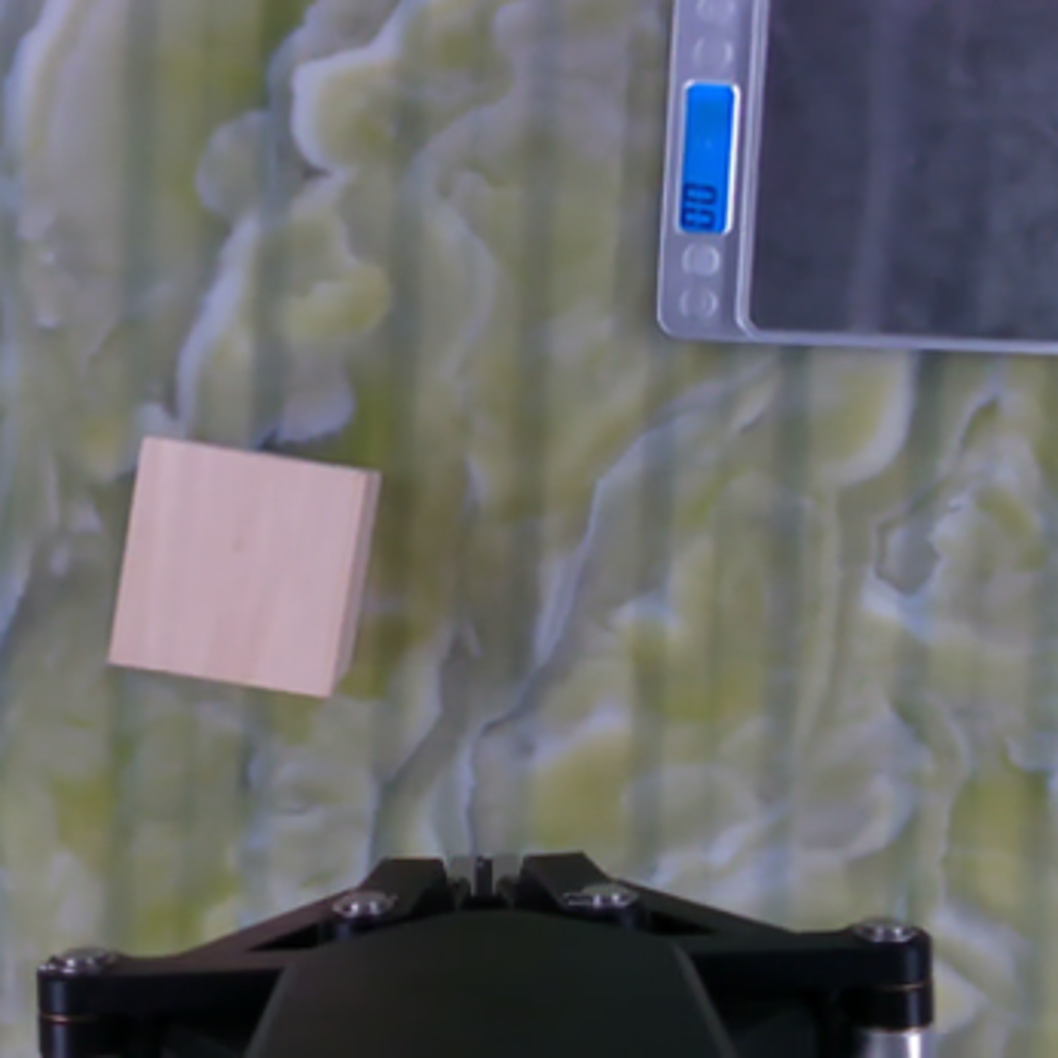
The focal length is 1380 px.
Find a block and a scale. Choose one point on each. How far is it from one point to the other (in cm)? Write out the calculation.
Block: pixel (243, 567), depth ≈ 36.2 cm
Scale: pixel (885, 163), depth ≈ 40.5 cm
Difference in the image plane ≈ 21.5 cm
Depth difference = 40.5 − 36.2 = 4.3 cm
Straight-line distance = √(difference in the image plane² + depth difference²) = √(21.5² + 4.3²) = 21.9 cm
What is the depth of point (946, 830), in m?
0.427
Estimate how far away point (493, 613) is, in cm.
42.3
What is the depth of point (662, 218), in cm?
40.9
